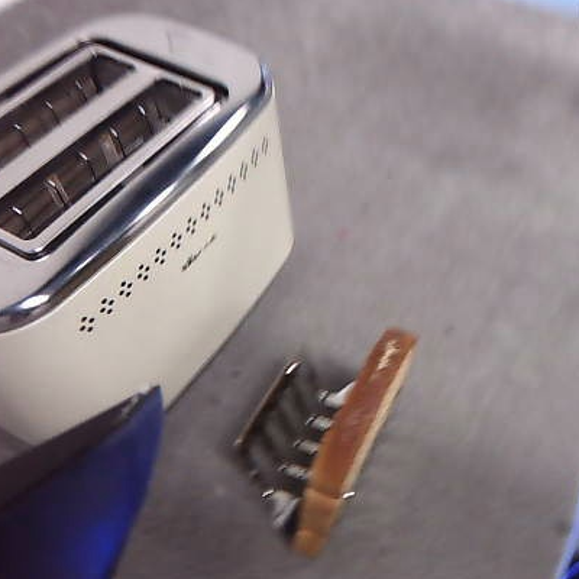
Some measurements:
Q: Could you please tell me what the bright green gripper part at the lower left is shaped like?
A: It's blue, not green, and roughly pointed.
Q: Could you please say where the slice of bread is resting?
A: The slice of bread is in the metal rack.
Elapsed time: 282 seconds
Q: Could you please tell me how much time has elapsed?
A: 282 seconds
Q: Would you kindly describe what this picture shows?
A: A cream toaster with a silver top stands on a grey surface near a small metal rack holding a slice of bread, with a blue object at the lower left.
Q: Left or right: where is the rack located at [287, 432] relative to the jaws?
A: left
